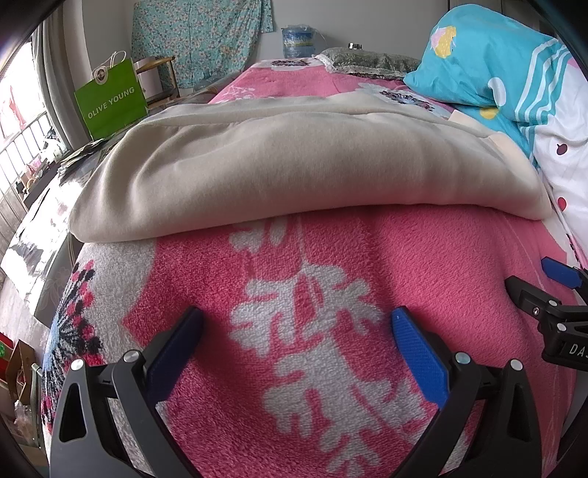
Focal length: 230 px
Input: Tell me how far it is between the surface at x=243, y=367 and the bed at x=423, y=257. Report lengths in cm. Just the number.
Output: 11
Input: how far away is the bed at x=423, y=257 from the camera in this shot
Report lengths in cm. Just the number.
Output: 12
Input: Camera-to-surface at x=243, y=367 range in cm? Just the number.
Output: 9
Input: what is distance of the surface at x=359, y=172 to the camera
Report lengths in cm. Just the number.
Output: 11
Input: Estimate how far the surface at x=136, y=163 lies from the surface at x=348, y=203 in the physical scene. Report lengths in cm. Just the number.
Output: 14
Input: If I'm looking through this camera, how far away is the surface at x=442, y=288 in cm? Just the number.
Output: 11
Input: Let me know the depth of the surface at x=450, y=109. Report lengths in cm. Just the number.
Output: 43
